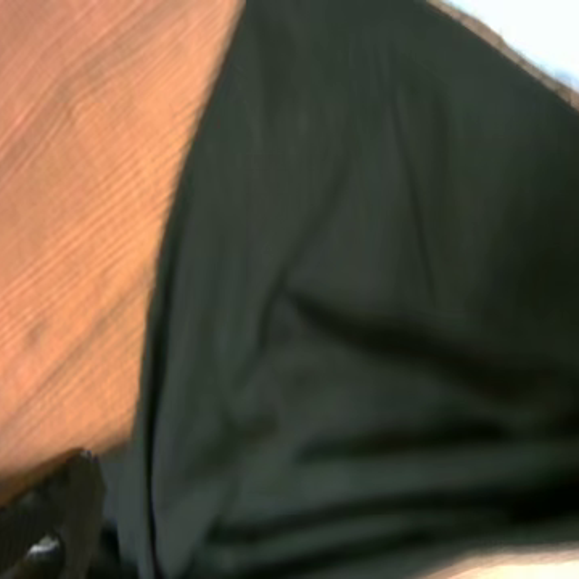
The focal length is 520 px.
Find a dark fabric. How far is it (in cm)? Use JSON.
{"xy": [457, 314], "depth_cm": 25.3}
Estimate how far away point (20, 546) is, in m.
0.073
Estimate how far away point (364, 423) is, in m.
0.276
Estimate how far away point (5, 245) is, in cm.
32.8
